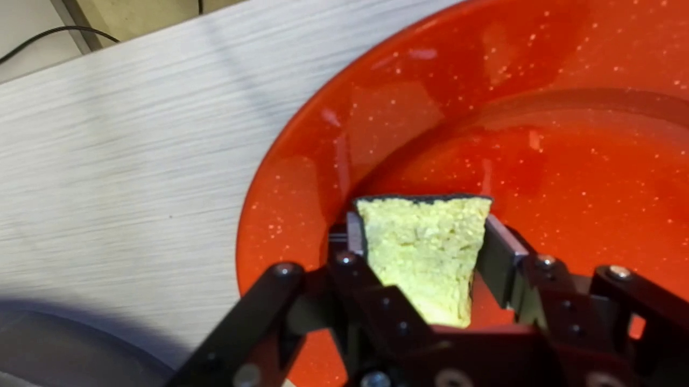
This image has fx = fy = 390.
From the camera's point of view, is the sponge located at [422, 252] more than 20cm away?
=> Nope
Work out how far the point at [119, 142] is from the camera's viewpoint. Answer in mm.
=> 176mm
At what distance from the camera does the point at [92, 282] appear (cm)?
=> 23cm
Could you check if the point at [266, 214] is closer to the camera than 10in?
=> Yep
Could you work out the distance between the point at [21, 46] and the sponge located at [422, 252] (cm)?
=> 125cm
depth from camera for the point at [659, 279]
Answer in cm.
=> 17cm
